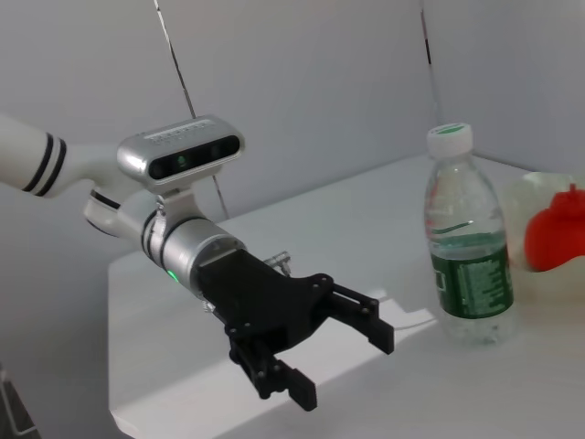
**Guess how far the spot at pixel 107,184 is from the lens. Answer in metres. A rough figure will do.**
0.50

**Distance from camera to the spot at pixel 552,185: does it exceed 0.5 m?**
Yes

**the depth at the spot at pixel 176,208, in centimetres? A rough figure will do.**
41

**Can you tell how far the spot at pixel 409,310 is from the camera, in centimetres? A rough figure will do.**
53

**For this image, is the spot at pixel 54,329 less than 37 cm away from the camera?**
No

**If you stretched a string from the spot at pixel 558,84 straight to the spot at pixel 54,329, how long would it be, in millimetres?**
805

